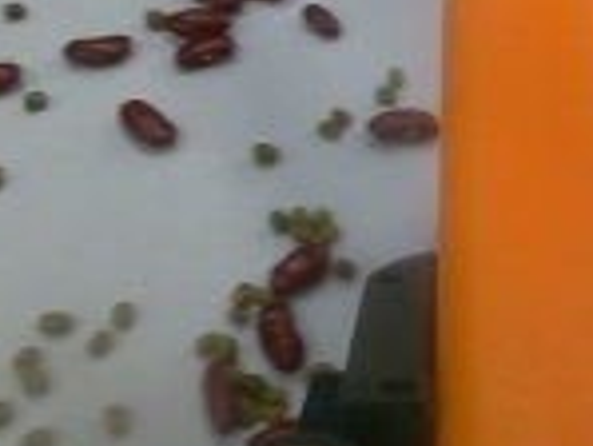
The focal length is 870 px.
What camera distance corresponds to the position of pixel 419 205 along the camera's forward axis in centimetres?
19.4

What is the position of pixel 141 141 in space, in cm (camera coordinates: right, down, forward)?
(-3.4, -1.8, 20.8)

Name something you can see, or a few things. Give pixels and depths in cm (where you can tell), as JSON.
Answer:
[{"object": "handle", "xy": [543, 396]}, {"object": "small green beans", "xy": [25, 368], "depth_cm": 17.2}]

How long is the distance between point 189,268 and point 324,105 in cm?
5.5

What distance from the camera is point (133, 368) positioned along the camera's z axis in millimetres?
172

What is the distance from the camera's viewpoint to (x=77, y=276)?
18.6 centimetres

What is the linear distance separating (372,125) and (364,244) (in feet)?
0.104

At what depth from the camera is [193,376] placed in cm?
17.0

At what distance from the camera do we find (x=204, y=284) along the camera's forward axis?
18.4 cm

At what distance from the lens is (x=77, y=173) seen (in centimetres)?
20.3

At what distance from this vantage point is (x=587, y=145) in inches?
2.72

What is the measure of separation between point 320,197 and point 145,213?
38 mm

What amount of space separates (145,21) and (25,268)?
0.078 m

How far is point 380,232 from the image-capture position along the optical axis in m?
0.190

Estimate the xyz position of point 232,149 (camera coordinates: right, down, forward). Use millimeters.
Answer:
(-14, -17, 206)
